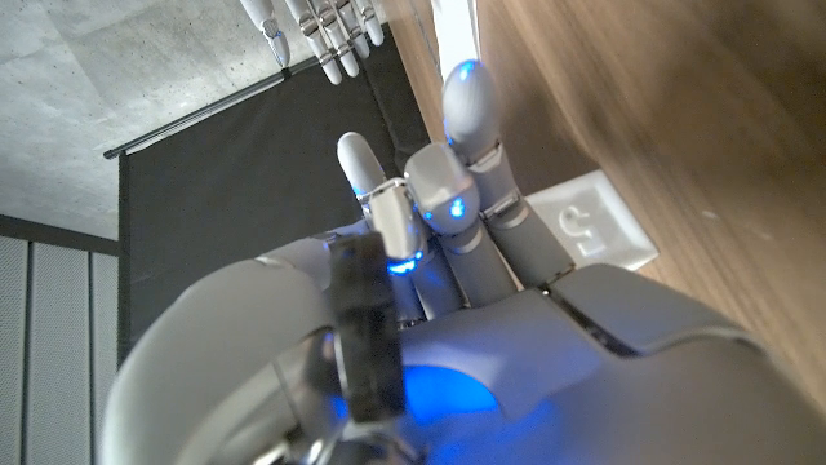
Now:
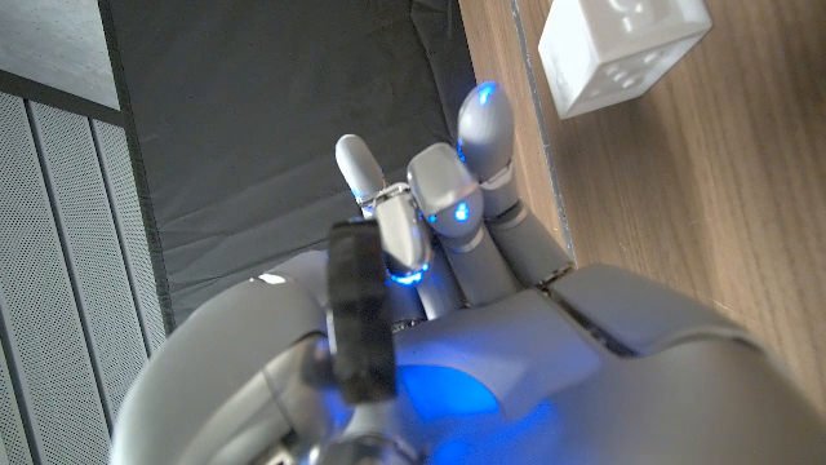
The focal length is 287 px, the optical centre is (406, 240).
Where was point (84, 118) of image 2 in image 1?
[85, 252]
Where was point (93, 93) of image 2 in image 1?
[99, 229]
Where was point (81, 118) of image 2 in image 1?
[82, 253]
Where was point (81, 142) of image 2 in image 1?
[75, 276]
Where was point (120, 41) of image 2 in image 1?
[131, 193]
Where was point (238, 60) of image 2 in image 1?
[237, 204]
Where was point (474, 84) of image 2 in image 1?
hidden
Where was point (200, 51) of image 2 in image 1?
[204, 197]
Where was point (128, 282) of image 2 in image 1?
[89, 429]
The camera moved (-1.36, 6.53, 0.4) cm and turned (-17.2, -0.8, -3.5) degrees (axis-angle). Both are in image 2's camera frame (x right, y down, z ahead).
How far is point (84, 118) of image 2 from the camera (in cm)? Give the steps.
In image 1: (85, 252)
Lens distortion: small, but non-square pixels can throw off triangulation
Depth: about 127.3 cm
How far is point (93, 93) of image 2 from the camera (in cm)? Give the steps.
In image 1: (99, 229)
Lens distortion: small, but non-square pixels can throw off triangulation
Depth: about 127.4 cm
